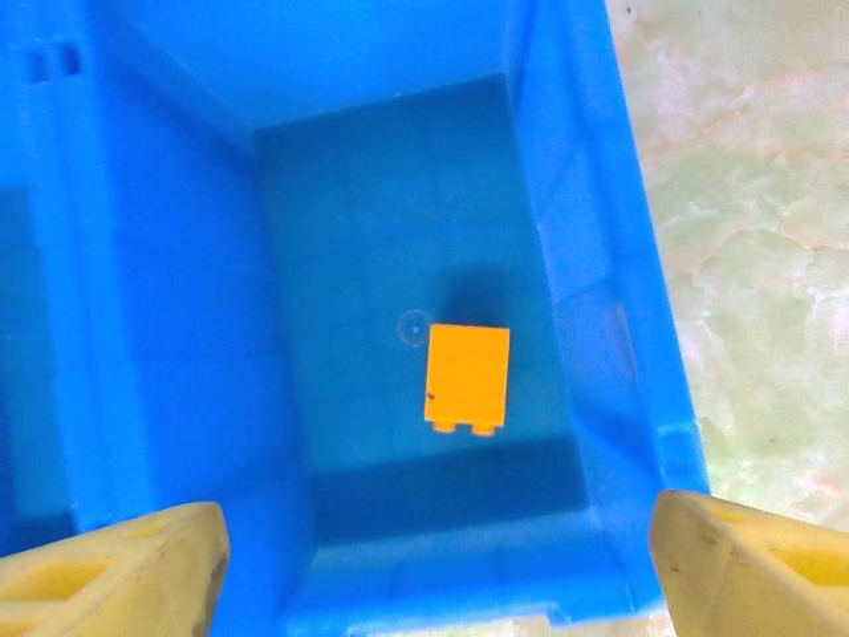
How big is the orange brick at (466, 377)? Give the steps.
True size ≈ 3.9 cm
Edge pixels: (464, 425), (470, 326)
Size in the image = √((470 - 464)² + (425 - 326)²) = 99 px
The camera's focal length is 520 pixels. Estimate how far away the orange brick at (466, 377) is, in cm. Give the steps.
Distance = focal length · true size / size in the image = 520 · 3.9 / 99 = 20.5 cm
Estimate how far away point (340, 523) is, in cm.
24.0
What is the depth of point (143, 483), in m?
0.137
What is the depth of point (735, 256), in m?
0.230
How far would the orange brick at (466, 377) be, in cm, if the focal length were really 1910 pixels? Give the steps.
Distance = focal length · true size / size in the image = 1910 · 3.9 / 99 = 75.2 cm
